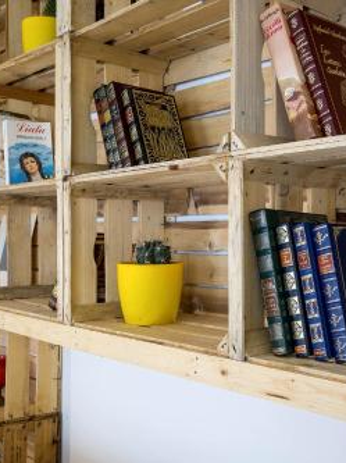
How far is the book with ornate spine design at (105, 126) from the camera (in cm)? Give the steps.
Edges: (99, 86), (113, 168)
Actual size ≈ 25.5 cm
Size in pixels = √((113 − 99)² + (168 − 86)²) = 83 px
Focal length ≈ 590 px
Depth = focal length × actual size / size in pixels = 590 × 25.5 / 83 = 181.3 cm
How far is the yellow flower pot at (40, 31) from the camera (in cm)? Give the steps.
Edges: (33, 15), (33, 50)
Actual size ≈ 12.4 cm
Size in pixels = 50 − 15 = 35 px
Depth = focal length × actual size / size in pixels = 590 × 12.4 / 35 = 209.0 cm
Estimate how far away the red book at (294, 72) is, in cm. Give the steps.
Edges: (275, 1), (303, 139)
Actual size ≈ 31.1 cm
Size in pixels = √((303 − 275)² + (139 − 1)²) = 141 px
Depth = focal length × actual size / size in pixels = 590 × 31.1 / 141 = 130.1 cm
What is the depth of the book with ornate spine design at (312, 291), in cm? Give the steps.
Edges: (302, 223), (323, 360)
Actual size ≈ 29.6 cm
Size in pixels = √((323 − 302)² + (360 − 223)²) = 139 px
Depth = focal length × actual size / size in pixels = 590 × 29.6 / 139 = 125.6 cm
